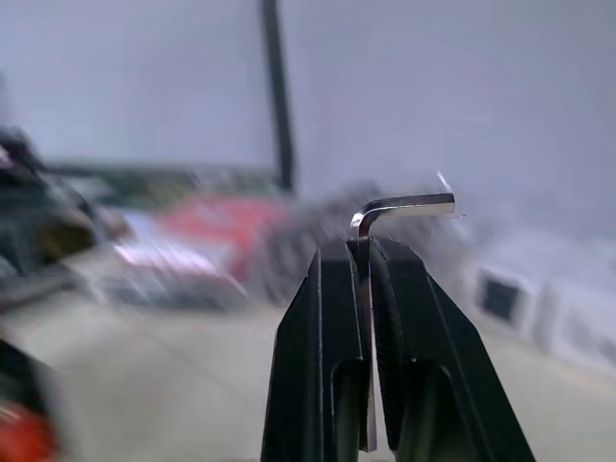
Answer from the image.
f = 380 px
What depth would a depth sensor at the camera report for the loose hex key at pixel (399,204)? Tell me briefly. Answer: Estimated at 9.6 cm.
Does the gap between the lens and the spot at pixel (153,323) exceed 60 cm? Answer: no
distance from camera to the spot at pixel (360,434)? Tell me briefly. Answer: Its depth is about 6.3 cm.
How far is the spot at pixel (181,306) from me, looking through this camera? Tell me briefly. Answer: Close to 43.9 cm.
